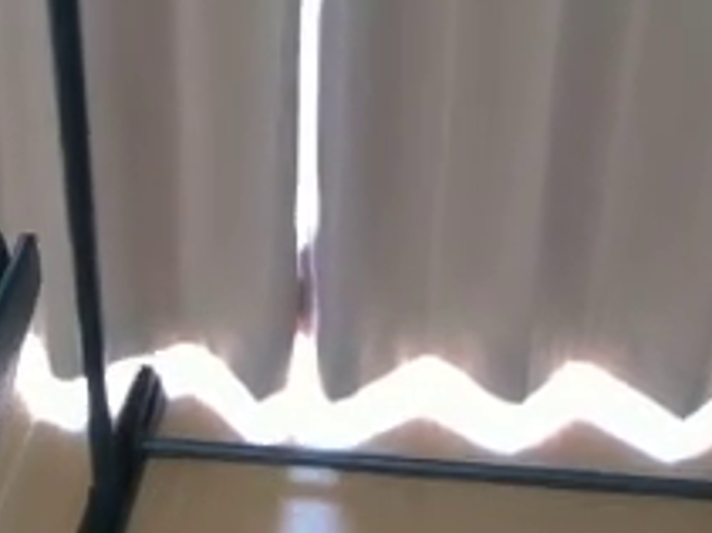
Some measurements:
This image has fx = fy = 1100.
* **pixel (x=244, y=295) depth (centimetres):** 110.3
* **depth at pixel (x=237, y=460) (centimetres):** 109.7
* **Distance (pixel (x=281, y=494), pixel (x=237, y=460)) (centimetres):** 6.2
